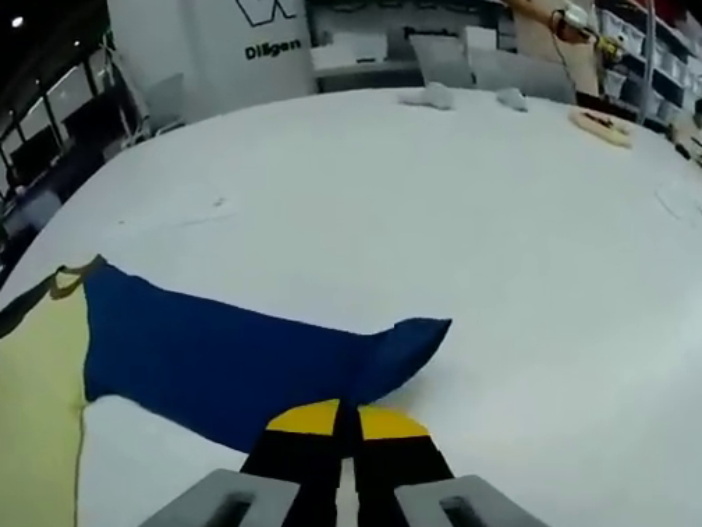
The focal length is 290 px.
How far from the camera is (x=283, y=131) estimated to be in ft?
1.749

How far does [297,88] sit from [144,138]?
134.6cm

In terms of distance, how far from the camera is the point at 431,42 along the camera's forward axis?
1.270 m

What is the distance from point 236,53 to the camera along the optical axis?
1830 millimetres

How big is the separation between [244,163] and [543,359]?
18.46 inches

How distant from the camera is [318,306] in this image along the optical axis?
22.0 cm

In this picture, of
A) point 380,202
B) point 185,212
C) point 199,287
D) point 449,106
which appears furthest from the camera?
point 449,106

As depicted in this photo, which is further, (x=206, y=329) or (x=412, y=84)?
(x=412, y=84)

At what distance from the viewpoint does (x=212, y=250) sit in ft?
0.932

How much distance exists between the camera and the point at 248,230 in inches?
11.80

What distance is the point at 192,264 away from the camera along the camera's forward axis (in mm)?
272

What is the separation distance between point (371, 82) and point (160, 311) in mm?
2264

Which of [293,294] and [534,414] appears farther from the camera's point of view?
[293,294]

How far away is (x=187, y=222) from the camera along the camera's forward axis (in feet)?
1.088

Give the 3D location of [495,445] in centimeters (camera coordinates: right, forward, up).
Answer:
(8.4, 13.1, -10.4)

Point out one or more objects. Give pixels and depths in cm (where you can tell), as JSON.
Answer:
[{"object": "blue sleeve", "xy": [231, 359], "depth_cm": 18.8}, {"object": "plate", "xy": [598, 127]}]

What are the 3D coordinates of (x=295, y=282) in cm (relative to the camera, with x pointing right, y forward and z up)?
(-4.5, 24.0, -1.6)

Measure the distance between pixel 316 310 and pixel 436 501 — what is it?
17.6 cm
